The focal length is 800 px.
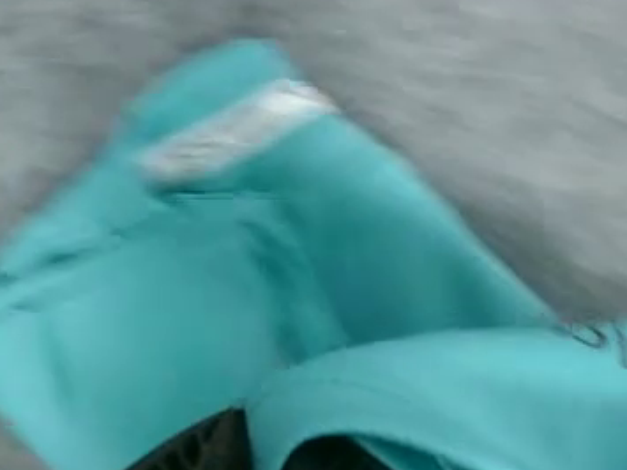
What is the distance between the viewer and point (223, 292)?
8.16 inches

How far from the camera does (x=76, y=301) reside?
0.670 ft

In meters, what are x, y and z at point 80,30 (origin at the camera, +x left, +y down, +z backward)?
(0.079, -0.069, -0.280)

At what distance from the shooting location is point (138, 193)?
0.217 metres

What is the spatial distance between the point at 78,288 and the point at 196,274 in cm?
3.0

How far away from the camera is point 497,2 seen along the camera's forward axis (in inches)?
11.13

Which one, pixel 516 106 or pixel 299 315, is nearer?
pixel 299 315

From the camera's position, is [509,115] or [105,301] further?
[509,115]

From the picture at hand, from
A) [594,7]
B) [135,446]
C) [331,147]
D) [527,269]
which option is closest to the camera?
[135,446]

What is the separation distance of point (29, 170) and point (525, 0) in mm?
177

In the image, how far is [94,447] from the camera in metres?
0.192

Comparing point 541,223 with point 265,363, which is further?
point 541,223

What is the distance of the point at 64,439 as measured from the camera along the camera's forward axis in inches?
7.62

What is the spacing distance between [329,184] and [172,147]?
0.144 feet

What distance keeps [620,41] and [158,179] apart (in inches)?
6.51

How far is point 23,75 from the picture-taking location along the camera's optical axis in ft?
0.895

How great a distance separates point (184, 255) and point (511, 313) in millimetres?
86

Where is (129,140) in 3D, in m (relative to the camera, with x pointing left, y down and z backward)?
(0.050, -0.026, -0.222)

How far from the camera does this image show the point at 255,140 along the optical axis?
22.1cm

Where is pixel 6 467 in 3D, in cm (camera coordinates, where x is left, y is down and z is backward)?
(8.7, 6.6, -22.9)

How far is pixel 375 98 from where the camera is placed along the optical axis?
0.270 meters

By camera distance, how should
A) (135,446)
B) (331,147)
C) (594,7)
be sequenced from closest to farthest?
(135,446), (331,147), (594,7)

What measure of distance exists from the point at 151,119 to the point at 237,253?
0.045 metres
